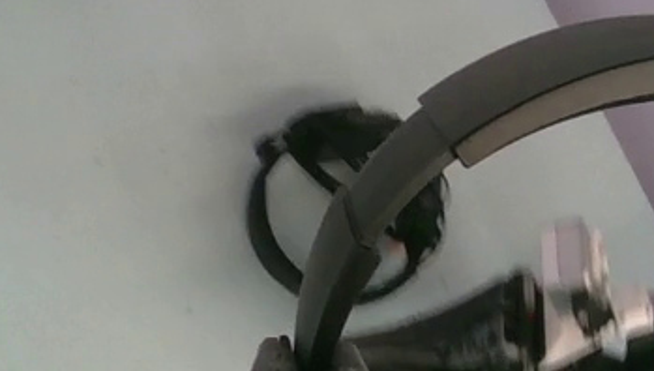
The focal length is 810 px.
Tell me the distance from the viewpoint to the spot at pixel (57, 201). Give it in millimeters.

601 millimetres.

How far does the spot at pixel (420, 366) lie from the point of view of this shot in millimeters?

474 millimetres.

What's the distance between the spot at pixel (353, 274) and the spot at pixel (559, 358) in millimeters?

354 millimetres.

Estimate how far from the lens the spot at pixel (559, 358) is. Give it in millimeters.

445 millimetres.

What's the z-distance of the spot at pixel (435, 193) from the camera in millimeters?

690 millimetres.

Which one's nearer, the spot at pixel (564, 160) or the spot at pixel (353, 274)?

The spot at pixel (353, 274).

